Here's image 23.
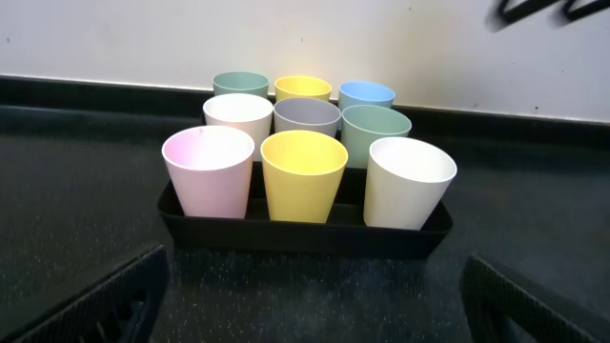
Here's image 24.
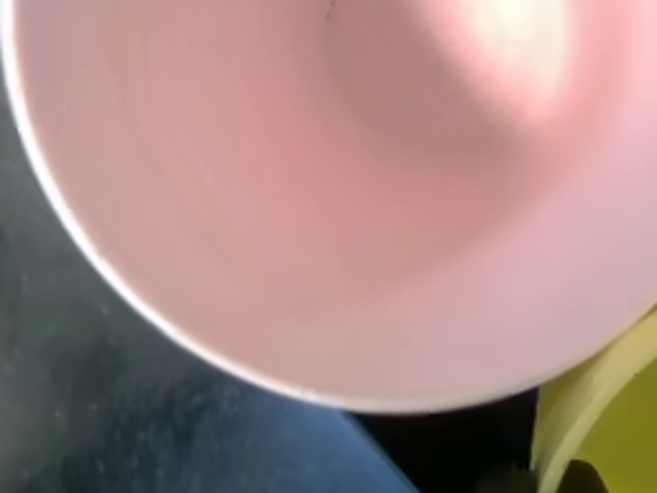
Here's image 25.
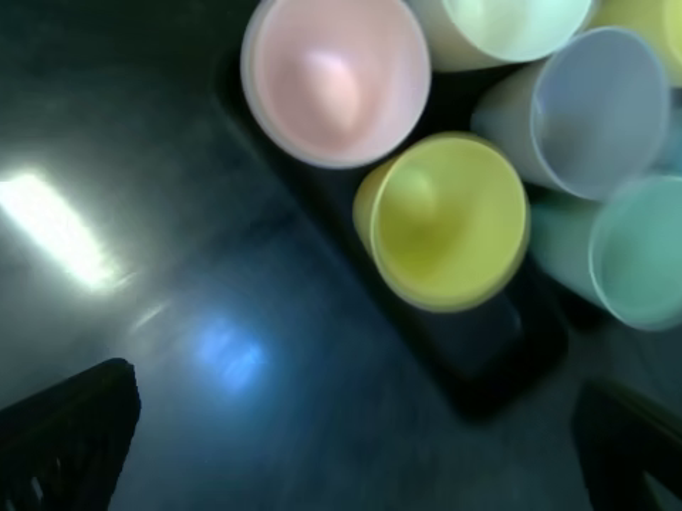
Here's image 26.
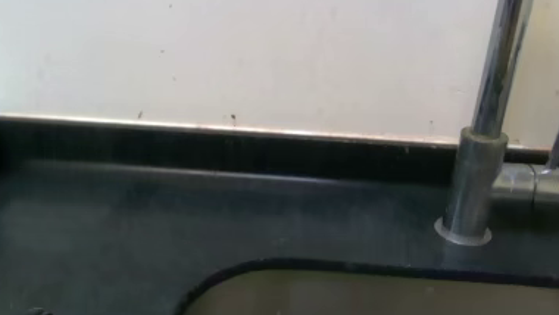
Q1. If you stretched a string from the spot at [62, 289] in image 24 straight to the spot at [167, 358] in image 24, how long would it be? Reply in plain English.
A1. Roughly 1 inch in a straight line.

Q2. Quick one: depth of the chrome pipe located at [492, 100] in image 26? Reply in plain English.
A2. Close to 14 inches.

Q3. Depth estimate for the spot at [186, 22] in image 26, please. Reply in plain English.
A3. Estimated at 17 inches.

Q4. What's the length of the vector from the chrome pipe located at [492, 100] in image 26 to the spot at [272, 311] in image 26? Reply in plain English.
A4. It's about 9 inches.

